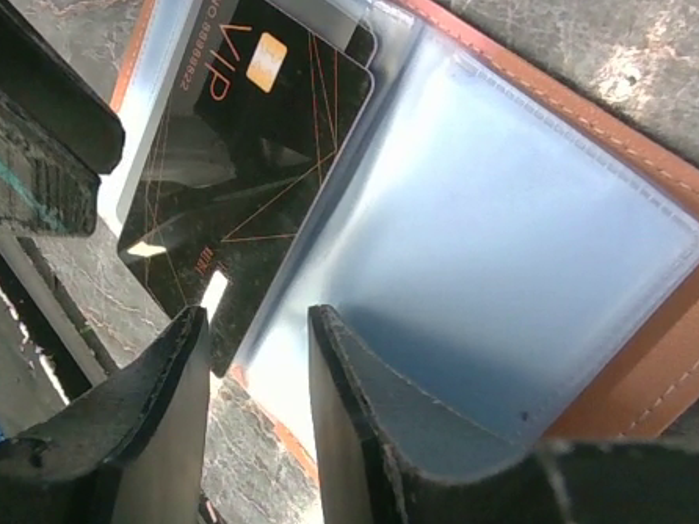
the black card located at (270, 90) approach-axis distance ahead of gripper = 3.9 cm
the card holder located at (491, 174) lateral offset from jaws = Right by 4.1 cm
